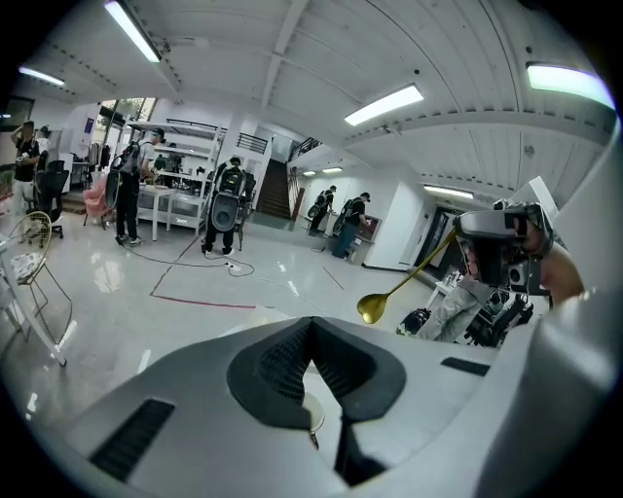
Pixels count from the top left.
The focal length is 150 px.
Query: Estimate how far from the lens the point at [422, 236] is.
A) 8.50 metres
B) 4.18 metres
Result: B
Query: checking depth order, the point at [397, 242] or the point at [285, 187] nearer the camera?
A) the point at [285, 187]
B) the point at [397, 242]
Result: B
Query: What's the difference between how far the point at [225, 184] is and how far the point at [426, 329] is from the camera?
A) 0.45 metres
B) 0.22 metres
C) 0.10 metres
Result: A
